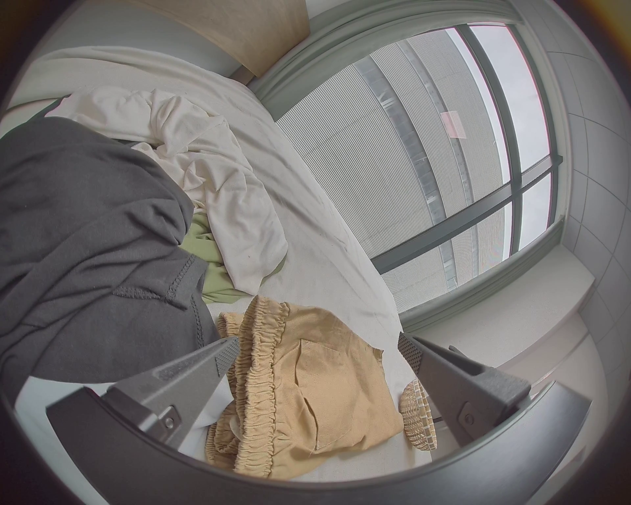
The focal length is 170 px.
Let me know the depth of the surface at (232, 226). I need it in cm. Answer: About 18.0 cm
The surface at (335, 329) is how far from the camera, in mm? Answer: About 249 mm
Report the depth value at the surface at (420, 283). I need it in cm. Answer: About 170.0 cm
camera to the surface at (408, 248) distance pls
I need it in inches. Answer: About 52.5 in
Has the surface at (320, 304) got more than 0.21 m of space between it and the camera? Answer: Yep
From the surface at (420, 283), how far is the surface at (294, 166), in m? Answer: About 1.781 m
